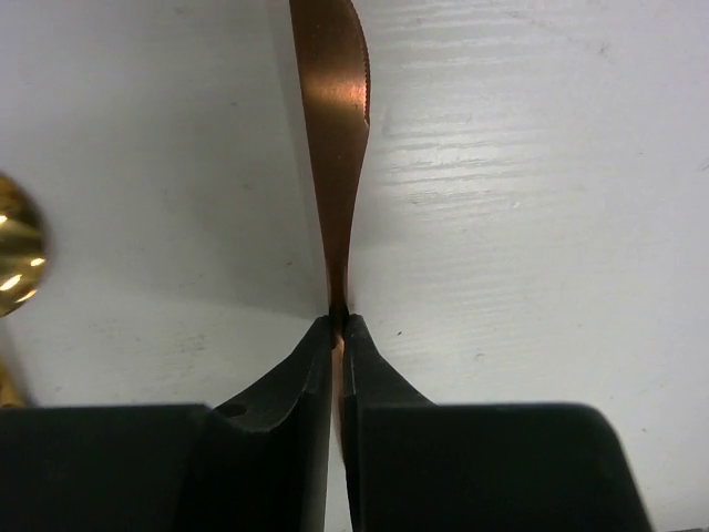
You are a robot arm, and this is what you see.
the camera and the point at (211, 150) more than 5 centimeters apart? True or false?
true
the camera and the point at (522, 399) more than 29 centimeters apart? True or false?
false
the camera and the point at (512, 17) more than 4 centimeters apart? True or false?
true
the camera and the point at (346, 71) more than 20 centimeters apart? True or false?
false
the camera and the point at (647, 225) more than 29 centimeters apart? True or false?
false
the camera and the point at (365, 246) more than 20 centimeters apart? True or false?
false
